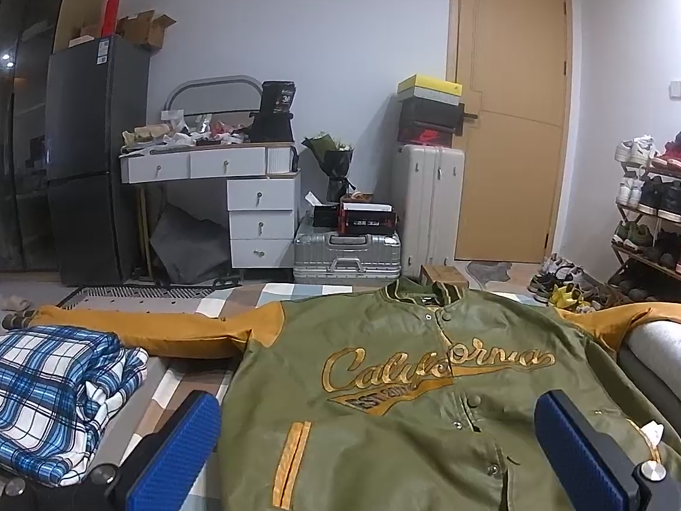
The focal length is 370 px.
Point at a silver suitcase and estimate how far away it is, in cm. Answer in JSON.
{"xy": [327, 257], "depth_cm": 153.8}
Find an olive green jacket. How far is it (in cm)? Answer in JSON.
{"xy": [394, 499], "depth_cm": 22.1}
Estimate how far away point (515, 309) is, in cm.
65.6
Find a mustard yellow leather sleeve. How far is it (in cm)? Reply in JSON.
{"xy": [197, 336], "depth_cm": 36.6}
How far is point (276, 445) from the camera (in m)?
0.26
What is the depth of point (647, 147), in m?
1.21
